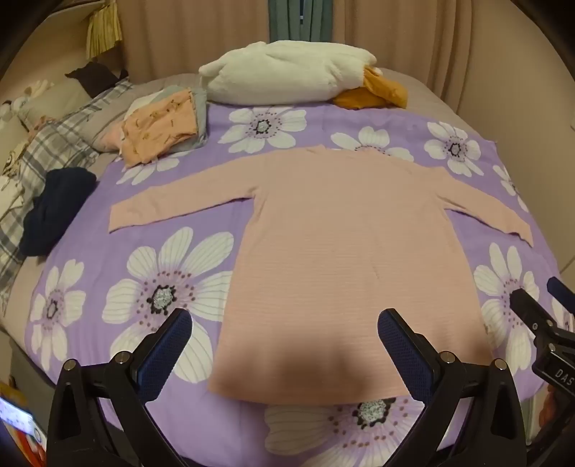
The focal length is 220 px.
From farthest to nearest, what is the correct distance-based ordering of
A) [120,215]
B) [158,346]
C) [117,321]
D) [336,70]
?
1. [336,70]
2. [120,215]
3. [117,321]
4. [158,346]

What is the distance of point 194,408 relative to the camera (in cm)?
18.8

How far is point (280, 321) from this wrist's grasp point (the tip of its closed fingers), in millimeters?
137

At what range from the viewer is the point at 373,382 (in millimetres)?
202

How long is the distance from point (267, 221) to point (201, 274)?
0.133 meters

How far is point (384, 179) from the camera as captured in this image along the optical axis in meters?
0.420

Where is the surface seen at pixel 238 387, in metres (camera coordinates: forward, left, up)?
(0.206, 0.054, -0.156)

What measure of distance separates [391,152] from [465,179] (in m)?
0.226

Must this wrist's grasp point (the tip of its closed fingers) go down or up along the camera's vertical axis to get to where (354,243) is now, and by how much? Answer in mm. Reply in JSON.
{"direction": "up", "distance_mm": 39}

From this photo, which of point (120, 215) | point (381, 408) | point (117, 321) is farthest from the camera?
point (120, 215)

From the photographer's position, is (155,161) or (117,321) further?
(155,161)

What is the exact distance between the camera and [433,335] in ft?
0.741

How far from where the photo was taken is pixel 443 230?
1.074 feet

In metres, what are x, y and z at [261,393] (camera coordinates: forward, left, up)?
(0.202, 0.028, -0.161)

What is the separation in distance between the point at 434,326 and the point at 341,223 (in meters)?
0.212

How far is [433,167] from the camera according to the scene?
0.435m

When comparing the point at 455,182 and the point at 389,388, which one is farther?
the point at 455,182

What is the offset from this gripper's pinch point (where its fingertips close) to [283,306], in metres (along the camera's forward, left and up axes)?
(0.136, 0.003, -0.040)

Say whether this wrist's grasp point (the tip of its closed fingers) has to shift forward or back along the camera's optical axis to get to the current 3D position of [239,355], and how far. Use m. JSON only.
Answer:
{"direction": "forward", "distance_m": 0.099}

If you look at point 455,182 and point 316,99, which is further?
point 316,99

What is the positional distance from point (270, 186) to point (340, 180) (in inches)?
5.40

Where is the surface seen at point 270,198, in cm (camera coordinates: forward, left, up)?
(38.5, 2.8, 8.4)

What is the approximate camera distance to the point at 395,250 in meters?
0.309

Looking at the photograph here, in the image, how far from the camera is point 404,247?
1.025 ft

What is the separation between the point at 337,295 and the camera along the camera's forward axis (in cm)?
27.3

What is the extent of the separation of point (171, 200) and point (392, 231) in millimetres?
421

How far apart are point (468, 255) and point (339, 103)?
1.704ft
